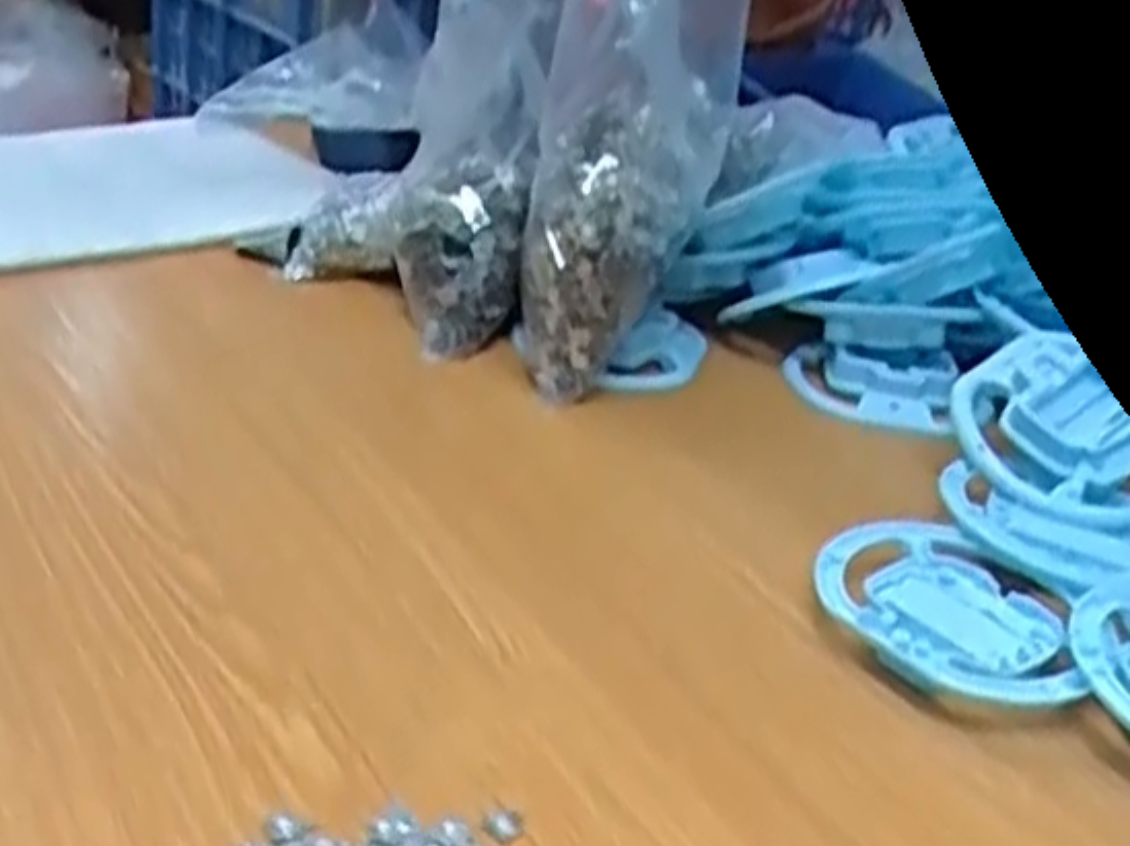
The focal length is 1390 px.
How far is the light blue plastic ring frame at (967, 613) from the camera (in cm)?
52.2
